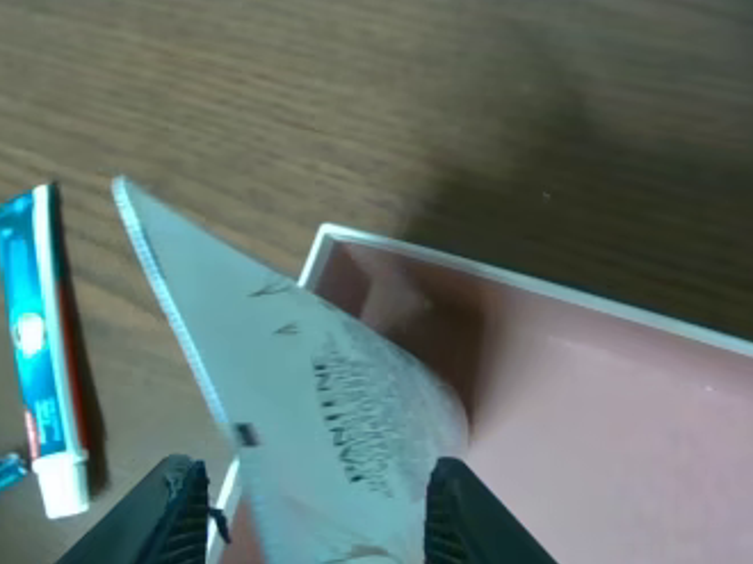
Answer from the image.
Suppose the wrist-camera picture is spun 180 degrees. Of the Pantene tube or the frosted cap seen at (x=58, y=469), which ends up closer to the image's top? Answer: the frosted cap
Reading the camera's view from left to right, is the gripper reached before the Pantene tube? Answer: no
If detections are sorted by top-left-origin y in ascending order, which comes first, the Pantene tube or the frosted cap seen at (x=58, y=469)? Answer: the Pantene tube
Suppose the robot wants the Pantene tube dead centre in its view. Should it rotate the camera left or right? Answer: left
